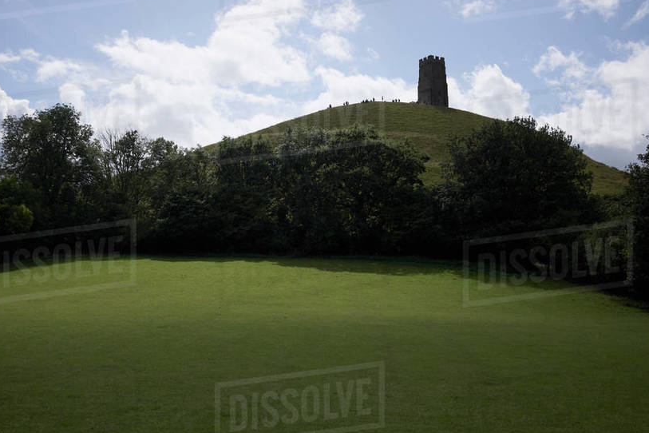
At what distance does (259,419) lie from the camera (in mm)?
11171

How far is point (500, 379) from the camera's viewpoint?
14.7 m

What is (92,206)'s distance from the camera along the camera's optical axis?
59922 mm

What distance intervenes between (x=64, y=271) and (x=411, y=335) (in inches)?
1385

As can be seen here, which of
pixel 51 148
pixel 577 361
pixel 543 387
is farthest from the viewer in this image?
pixel 51 148

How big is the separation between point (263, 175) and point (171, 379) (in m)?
48.8

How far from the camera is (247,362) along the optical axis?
624 inches

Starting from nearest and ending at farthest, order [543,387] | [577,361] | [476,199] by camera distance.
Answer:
[543,387] → [577,361] → [476,199]

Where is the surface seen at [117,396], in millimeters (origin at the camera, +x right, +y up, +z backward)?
(-5121, -4445, -12104)

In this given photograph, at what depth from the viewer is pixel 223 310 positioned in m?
28.4

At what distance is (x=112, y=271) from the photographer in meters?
43.7

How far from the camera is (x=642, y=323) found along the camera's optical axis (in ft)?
95.3

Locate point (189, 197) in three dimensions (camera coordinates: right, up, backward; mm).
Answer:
(-16061, 2236, -58098)

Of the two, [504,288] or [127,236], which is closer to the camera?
[504,288]

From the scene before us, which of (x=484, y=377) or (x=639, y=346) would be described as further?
(x=639, y=346)

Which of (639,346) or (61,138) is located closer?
(639,346)

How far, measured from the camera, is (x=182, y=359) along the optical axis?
16.0m

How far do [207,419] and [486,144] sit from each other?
47.9 meters

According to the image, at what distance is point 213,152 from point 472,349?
178 feet

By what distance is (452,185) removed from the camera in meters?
54.0

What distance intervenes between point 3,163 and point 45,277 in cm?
2838

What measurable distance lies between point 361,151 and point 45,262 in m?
35.3

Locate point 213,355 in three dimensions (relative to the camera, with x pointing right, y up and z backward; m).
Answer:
(-3.76, -4.69, -16.68)
